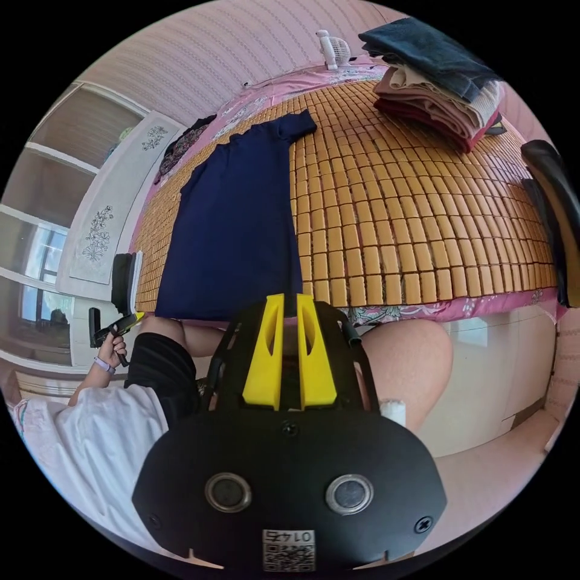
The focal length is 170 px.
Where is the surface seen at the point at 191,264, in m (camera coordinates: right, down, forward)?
(-0.239, -0.076, 0.356)

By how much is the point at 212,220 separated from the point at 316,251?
10.81 inches

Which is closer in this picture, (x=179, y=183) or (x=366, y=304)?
(x=366, y=304)

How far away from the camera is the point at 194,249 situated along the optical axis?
14.21 inches

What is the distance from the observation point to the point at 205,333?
0.537 metres

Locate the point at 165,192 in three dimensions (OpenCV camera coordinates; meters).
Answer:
(-0.682, -0.559, 0.653)

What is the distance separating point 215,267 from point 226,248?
0.043 meters

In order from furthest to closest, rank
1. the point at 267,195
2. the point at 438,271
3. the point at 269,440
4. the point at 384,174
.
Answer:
the point at 267,195, the point at 384,174, the point at 438,271, the point at 269,440

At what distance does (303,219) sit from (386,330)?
0.202m

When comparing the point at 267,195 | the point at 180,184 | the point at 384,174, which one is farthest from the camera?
the point at 180,184

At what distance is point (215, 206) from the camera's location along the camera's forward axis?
0.357 m

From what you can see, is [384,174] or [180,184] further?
[180,184]

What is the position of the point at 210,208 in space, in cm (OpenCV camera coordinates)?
(-20.6, -22.3, 36.5)

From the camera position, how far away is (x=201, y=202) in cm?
39.3

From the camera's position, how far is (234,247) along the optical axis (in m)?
0.303

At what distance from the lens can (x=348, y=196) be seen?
22.2 cm

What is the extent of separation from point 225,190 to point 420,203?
41.3cm

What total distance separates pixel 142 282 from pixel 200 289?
0.469 m

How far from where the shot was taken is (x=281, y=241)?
0.259 m

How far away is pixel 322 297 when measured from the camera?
0.717 feet

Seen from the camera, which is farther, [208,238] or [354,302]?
[208,238]

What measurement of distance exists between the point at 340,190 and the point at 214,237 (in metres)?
0.269

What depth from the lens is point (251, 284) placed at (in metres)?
0.272
